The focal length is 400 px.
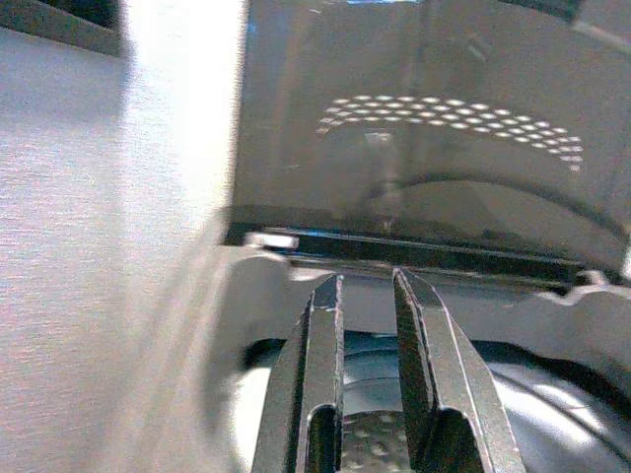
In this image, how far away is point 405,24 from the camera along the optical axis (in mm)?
357

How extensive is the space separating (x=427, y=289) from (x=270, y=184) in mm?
317

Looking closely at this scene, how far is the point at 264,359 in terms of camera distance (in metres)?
0.415

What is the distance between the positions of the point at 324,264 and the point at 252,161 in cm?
12.3

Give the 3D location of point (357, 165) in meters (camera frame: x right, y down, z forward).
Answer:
(0.035, -0.070, 0.403)

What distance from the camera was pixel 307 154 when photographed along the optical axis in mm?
392

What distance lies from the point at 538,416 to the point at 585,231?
0.690 feet

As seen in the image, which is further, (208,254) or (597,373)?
(597,373)

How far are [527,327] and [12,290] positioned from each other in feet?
1.646

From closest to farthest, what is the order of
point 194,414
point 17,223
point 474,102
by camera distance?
point 194,414, point 17,223, point 474,102

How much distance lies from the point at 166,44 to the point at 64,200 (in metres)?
0.229

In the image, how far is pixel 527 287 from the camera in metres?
0.433

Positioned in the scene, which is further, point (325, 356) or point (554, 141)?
point (554, 141)

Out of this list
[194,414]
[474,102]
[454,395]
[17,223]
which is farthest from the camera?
[474,102]

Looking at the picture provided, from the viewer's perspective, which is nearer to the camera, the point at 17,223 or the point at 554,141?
the point at 17,223

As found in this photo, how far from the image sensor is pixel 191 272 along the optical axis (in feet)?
1.016

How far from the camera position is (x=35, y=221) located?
14.40 inches

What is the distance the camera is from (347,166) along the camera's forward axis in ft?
1.320

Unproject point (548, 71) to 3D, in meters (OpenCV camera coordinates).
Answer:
(0.213, -0.154, 0.379)

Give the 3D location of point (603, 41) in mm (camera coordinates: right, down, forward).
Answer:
(259, -178, 373)

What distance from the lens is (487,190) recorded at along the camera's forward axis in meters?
0.423

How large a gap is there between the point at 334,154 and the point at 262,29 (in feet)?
0.418

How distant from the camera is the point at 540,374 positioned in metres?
0.452
